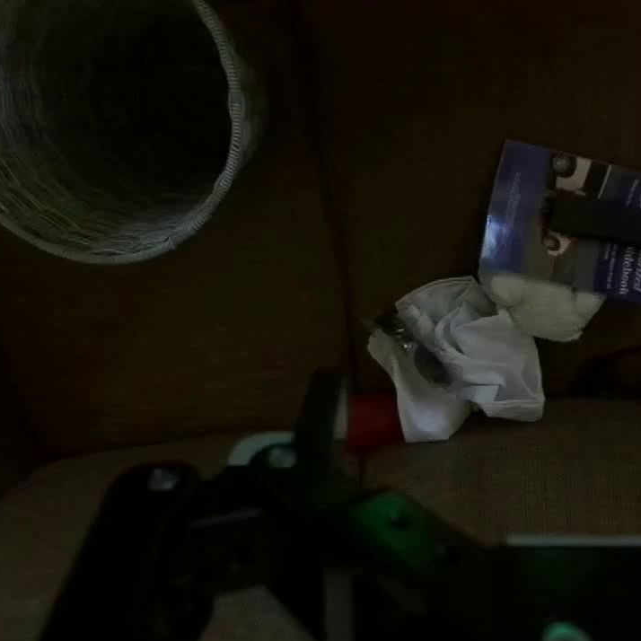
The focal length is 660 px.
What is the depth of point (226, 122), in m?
0.816
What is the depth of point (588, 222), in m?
0.776
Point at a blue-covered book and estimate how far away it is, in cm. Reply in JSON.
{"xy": [604, 267], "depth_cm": 79.3}
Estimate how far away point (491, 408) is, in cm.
81.9
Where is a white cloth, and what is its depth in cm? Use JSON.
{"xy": [488, 355], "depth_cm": 82.4}
